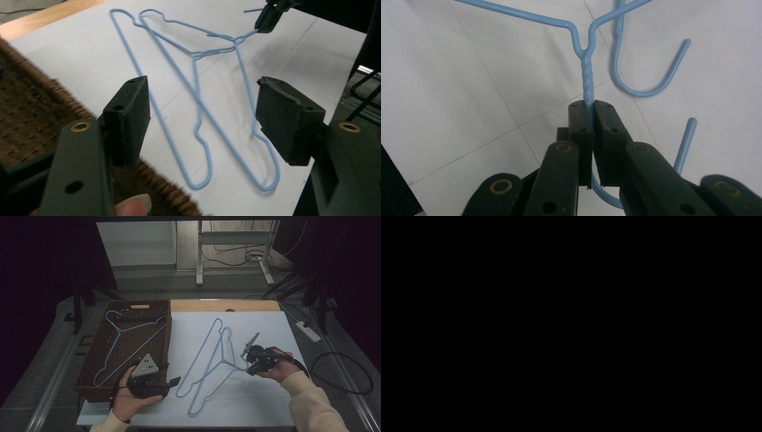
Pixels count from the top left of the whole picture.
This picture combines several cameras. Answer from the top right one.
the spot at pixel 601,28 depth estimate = 149 millimetres
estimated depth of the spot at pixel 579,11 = 148 millimetres
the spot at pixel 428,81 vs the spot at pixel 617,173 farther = The spot at pixel 428,81
